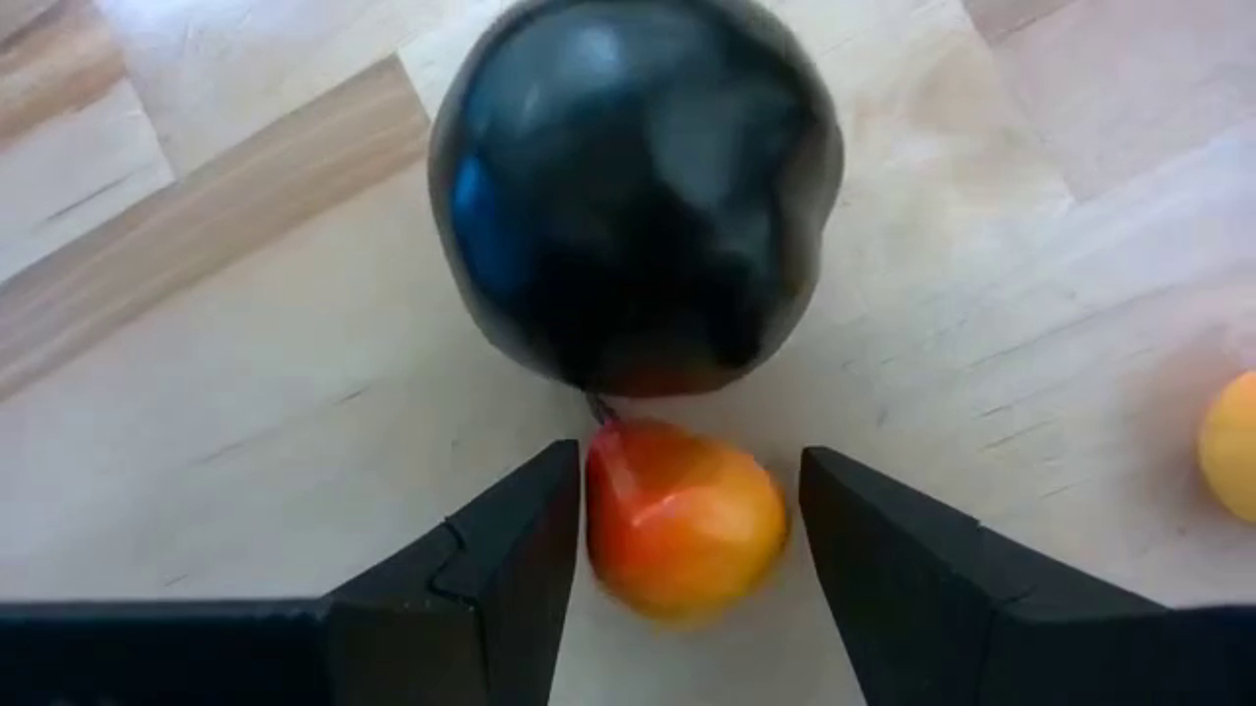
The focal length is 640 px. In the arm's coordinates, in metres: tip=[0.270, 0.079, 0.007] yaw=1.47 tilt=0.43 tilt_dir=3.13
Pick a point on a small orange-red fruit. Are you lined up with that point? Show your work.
Small orange-red fruit: at (609, 520)
Spot straight below the gripper: (692, 469)
Error right in the picture ~ -0.013 m
Error up in the picture ~ -0.006 m
Picture right, in the arm's axes = (cos(yaw), sin(yaw)) = (cos(1.47), sin(1.47)) = (0.101, 0.995)
Picture up, in the arm's axes = (-sin(yaw), cos(yaw)) = (-0.995, 0.101)
Move = error right * picture right + error up * picture up = -0.013 * (0.101, 0.995) + (-0.006) * (-0.995, 0.101) = (0.005, -0.014) m
Goal = tip + move = (0.270, 0.079) + (0.005, -0.014) = (0.275, 0.065) m
Distance to move = sqrt(0.005**2 + (-0.014)**2) = 0.015 m
Lined up (within 0.02 m)? 0.015 < 0.02, so yes
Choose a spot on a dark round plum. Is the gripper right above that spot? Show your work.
Dark round plum: at (632, 185)
Spot straight below the gripper: (692, 469)
Error right in the picture ~ -0.008 m
Error up in the picture ~ 0.034 m
Picture right, in the arm's axes = (cos(yaw), sin(yaw)) = (cos(1.47), sin(1.47)) = (0.101, 0.995)
Picture up, in the arm's axes = (-sin(yaw), cos(yaw)) = (-0.995, 0.101)
Move = error right * picture right + error up * picture up = -0.008 * (0.101, 0.995) + 0.034 * (-0.995, 0.101) = (-0.035, -0.005) m
Goal = tip + move = (0.270, 0.079) + (-0.035, -0.005) = (0.235, 0.074) m
Distance to move = sqrt((-0.035)**2 + (-0.005)**2) = 0.035 m
Lined up (within 0.02 m)? 0.035 >= 0.02, so no
